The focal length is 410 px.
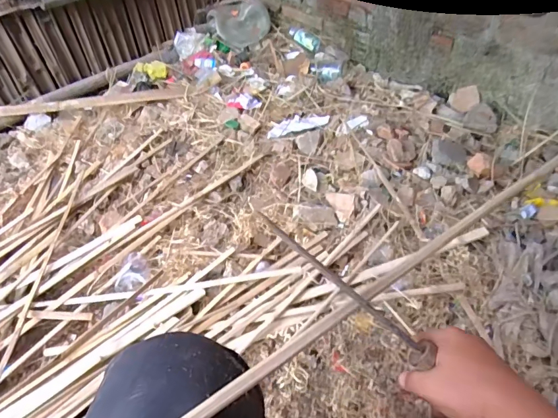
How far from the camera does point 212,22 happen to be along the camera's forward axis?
161.8cm

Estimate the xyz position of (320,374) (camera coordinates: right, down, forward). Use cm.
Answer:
(8.2, 32.7, 81.0)

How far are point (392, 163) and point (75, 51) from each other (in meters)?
1.104

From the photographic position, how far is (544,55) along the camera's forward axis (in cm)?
111.3

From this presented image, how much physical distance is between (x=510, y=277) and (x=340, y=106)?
729 millimetres

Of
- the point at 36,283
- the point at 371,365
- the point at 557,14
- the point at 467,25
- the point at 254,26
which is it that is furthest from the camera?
the point at 254,26

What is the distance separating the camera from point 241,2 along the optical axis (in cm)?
164.4

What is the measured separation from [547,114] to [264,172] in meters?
0.830

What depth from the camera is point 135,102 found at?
139.8 cm

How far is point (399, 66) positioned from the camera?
1.371 m

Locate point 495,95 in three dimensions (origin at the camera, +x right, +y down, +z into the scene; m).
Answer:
(0.657, -0.345, 1.240)

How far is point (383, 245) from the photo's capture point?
3.047 feet

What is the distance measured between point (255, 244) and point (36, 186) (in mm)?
650

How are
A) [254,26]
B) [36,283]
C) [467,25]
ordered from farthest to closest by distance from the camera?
[254,26] → [467,25] → [36,283]

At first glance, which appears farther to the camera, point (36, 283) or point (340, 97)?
point (340, 97)

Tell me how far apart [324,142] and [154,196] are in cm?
50.4

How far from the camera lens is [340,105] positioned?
133.4 centimetres

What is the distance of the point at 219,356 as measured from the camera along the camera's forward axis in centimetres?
41.9

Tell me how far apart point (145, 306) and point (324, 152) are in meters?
0.627

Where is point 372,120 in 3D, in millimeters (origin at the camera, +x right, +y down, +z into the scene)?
(277, -261, 1215)

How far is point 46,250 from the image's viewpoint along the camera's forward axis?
0.977m

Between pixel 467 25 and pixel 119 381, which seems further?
pixel 467 25

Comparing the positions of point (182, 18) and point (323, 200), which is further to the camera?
point (182, 18)
